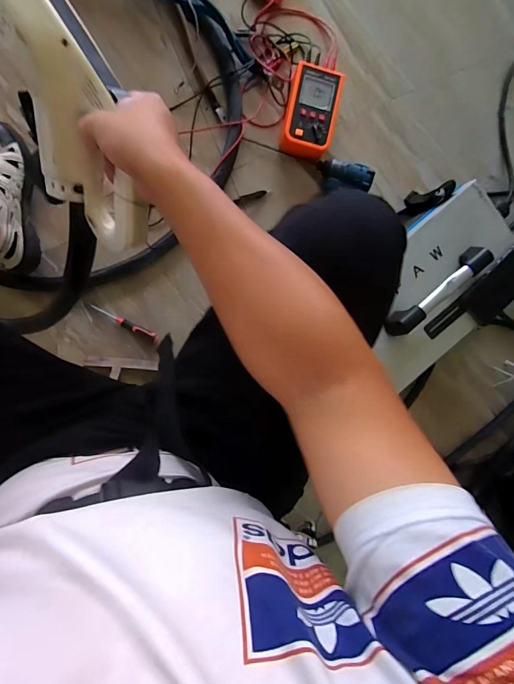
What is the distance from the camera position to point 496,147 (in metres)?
0.908

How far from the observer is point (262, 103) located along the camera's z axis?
798 mm

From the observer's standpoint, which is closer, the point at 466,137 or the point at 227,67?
the point at 227,67

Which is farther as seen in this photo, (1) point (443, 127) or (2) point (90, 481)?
(1) point (443, 127)

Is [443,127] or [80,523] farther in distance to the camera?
[443,127]

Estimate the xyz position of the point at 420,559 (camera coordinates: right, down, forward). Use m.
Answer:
(0.084, 0.112, 0.189)

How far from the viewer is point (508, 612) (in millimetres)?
171

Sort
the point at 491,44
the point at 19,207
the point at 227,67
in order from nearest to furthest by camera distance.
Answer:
the point at 19,207 < the point at 227,67 < the point at 491,44

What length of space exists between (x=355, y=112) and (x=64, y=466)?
93.7 cm

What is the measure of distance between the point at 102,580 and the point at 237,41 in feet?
3.124

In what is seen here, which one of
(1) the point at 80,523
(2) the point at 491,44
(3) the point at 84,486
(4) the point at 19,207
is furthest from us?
(2) the point at 491,44

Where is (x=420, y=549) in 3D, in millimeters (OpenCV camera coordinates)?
(85, 107, 191)

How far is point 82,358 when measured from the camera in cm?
82.2

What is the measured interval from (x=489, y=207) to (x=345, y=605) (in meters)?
0.802

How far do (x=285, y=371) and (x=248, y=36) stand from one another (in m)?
0.851

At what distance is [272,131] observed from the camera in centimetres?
83.0

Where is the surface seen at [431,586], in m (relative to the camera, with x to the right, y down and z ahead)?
(0.086, 0.121, 0.182)

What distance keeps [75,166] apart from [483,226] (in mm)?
732

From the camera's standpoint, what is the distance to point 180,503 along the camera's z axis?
0.293m

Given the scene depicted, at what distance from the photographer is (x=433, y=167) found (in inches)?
34.45

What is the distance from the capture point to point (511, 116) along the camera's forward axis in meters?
0.896

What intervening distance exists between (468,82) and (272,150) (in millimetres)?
516

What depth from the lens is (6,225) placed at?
0.673 meters
